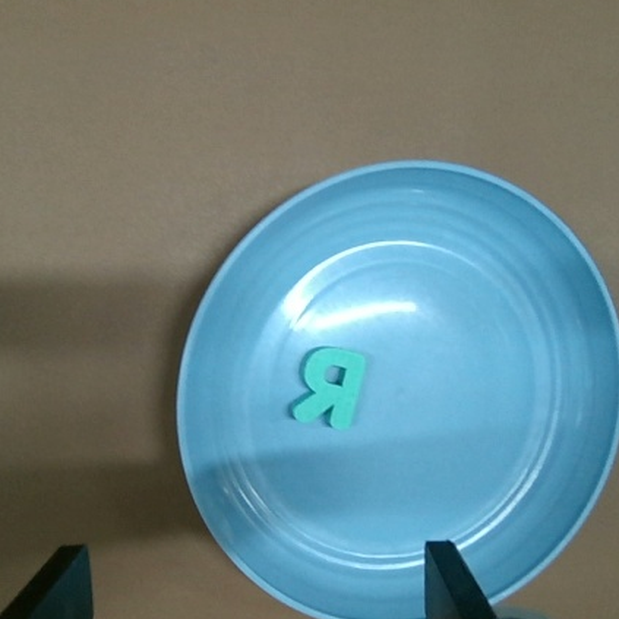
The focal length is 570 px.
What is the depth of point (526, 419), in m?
0.265
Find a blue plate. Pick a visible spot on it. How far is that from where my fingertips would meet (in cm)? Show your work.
Where the fingertips would meet: at (258, 549), depth ≈ 16.4 cm
Blue plate: at (401, 378), depth ≈ 25.3 cm
Forward = object depth - fingertip depth = 25.3 - 16.4 = 8.9 cm
Right of the fingertips ≈ 5.8 cm
Down from the fingertips ≈ -4.4 cm
Straight-line distance = √(forward² + right² + down²) = √(8.9² + 5.8² + (-4.4)²) = 11.5 cm
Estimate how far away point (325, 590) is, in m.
0.241
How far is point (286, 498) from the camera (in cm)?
24.5
